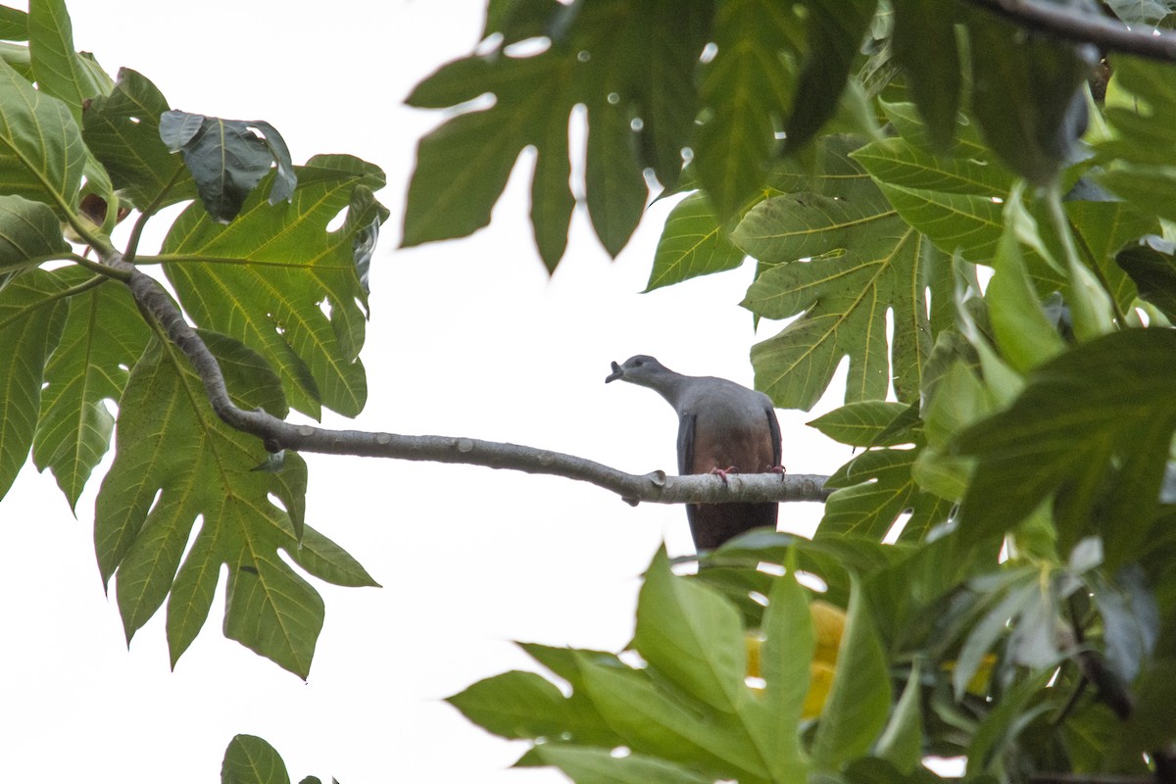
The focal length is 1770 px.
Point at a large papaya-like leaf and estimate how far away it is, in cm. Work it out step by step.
Pixel: (225, 507)
Endpoints: (148, 345), (292, 671)
Span in the image = sqrt((292 - 148)**2 + (671 - 345)**2) = 356 px
Physical span ~ 54.0 cm
Depth = focal length * physical span / span in the image = 1770 * 54.0 / 356 = 268.5 cm
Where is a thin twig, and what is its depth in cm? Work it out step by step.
Pixel: (449, 446)
Endpoints: (114, 275), (819, 499)
Span in the image = sqrt((819 - 114)**2 + (499 - 275)**2) = 740 px
Physical span ~ 99.1 cm
Depth = focal length * physical span / span in the image = 1770 * 99.1 / 740 = 237.0 cm
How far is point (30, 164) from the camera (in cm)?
253.8
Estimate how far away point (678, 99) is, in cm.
161.9
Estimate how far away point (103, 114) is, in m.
2.562
